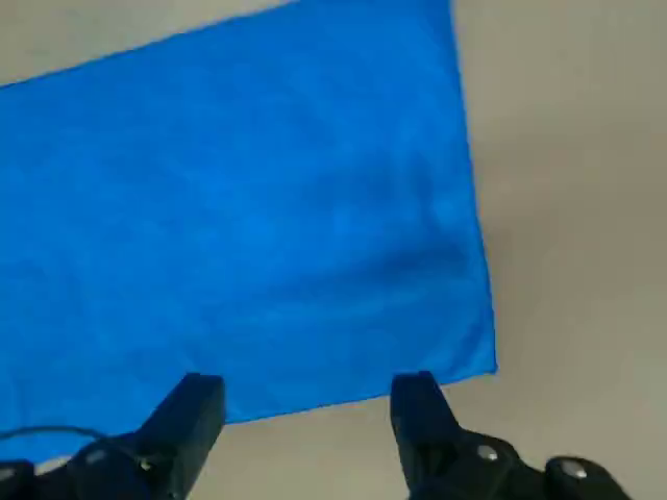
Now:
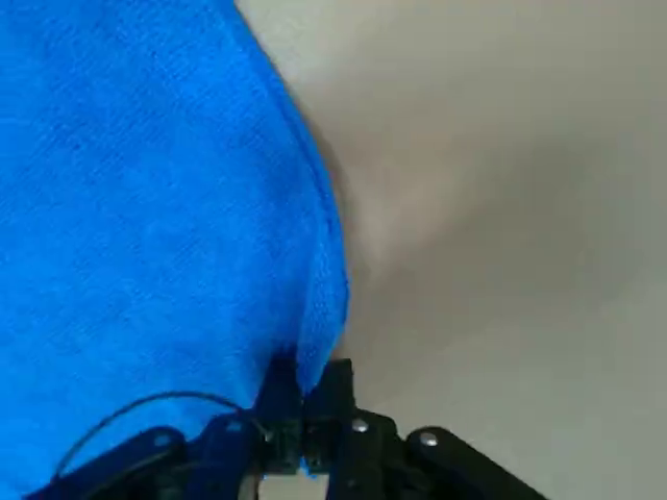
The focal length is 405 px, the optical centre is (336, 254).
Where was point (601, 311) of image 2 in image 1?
[561, 367]
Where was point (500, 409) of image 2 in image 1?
[502, 399]
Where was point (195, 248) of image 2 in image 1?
[412, 287]
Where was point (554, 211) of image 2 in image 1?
[557, 320]
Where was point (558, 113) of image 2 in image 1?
[572, 284]
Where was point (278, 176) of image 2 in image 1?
[460, 272]
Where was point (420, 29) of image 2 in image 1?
[535, 239]
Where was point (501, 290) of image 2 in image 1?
[524, 344]
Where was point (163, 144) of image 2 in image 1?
[422, 244]
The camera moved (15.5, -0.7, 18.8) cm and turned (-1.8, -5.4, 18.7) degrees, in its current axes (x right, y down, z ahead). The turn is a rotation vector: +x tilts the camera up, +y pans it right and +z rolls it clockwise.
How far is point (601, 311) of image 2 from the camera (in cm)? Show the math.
Match in image 1: (561, 367)
Lens distortion: small
Corrected for the turn = (561, 367) rotated by (1.8, 5.4, -18.7) degrees = (636, 272)
Shift in y = 272 - 311 = -39 px
Pixels from centre = 272 - 254 = 18 px
Depth = (focal length · move down - pixels from centre · move ahead) / shift = (405 · (-0.7) - 18 · 18.8) / (-39) = (-283.5 - 338.4) / (-39) = -621.9 / (-39) = 15.9 cm
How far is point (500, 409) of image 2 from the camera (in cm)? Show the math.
Match in image 1: (502, 399)
Lens distortion: small
Corrected for the turn = (502, 399) rotated by (1.8, 5.4, -18.7) degrees = (584, 322)
Shift in y = 322 - 409 = -87 px
Pixels from centre = 322 - 254 = 68 px
Depth = (focal length · move down - pixels from centre · move ahead) / shift = (405 · (-0.7) - 68 · 18.8) / (-87) = (-283.5 - 1278.4) / (-87) = -1561.9 / (-87) = 18.0 cm
